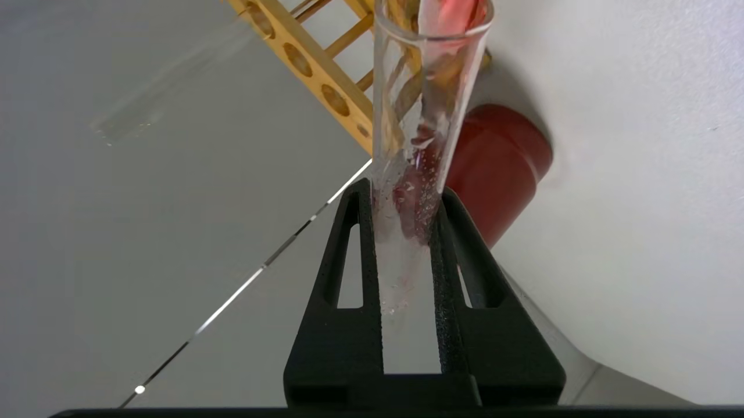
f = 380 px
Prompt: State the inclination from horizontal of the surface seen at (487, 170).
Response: 86°

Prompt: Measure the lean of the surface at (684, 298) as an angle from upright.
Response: 90°

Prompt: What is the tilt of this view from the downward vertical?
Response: 77°

